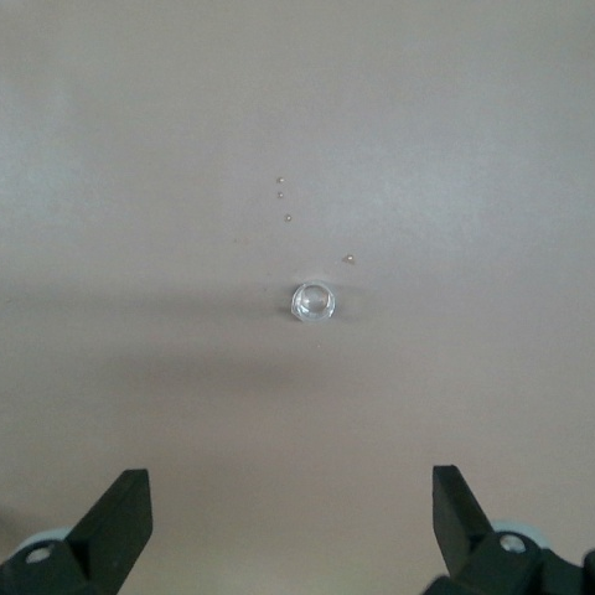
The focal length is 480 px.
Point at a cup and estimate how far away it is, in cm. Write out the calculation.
Position in the image: (311, 303)
Edges: (290, 302), (335, 302)
Size in the image = 335 - 290 = 45 px
Actual size ~ 5.9 cm
Distance from the camera = focal length * actual size / size in the image = 480 * 5.9 / 45 = 62.9 cm
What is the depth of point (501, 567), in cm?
9.9
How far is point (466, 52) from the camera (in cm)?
59.1
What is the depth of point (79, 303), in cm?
63.9
